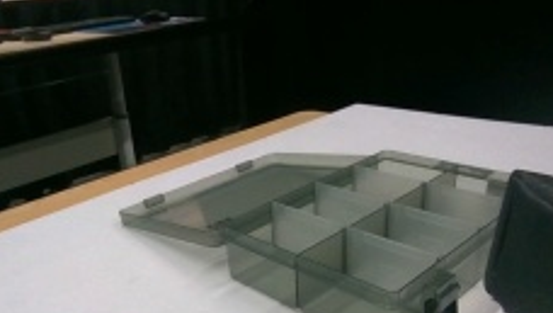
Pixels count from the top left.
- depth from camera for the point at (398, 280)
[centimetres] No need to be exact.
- 32 cm
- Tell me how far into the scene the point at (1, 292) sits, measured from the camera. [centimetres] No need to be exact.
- 35 cm
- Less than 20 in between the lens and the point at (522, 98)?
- No
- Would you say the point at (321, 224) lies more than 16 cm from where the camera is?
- Yes
